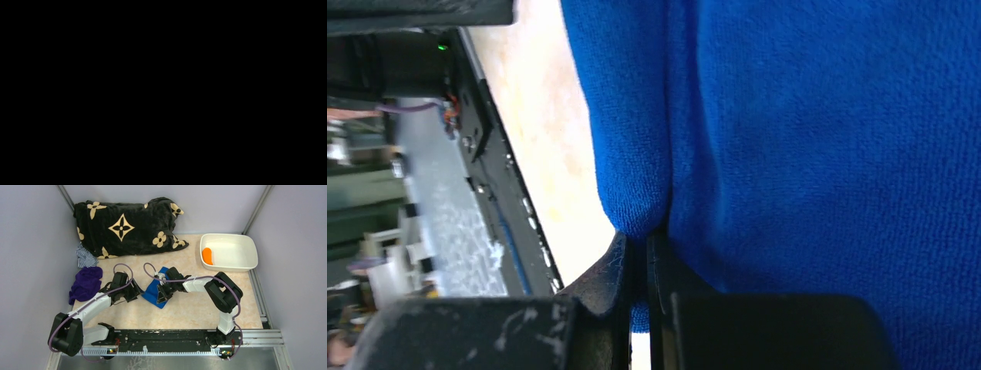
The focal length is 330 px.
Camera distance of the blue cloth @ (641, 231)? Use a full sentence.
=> Measured from the camera, the blue cloth @ (641, 231) is 12.7 centimeters away.
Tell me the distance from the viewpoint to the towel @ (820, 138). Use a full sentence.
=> The towel @ (820, 138) lies at roughly 9.6 centimeters from the camera.
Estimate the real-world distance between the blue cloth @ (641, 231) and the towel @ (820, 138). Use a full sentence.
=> The 3D distance between the blue cloth @ (641, 231) and the towel @ (820, 138) comes to 6.9 centimeters.
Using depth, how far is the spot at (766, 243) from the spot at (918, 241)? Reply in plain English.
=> Straight-line distance, the spot at (766, 243) to the spot at (918, 241): 4.1 centimeters.
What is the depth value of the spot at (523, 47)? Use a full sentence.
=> Measured from the camera, the spot at (523, 47) is 24.0 centimeters away.
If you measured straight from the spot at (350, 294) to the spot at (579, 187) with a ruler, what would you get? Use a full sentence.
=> The vector from the spot at (350, 294) to the spot at (579, 187) has a length of 92.1 centimeters.
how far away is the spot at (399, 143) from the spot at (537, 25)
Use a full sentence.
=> The vector from the spot at (537, 25) to the spot at (399, 143) has a length of 64.5 centimeters.
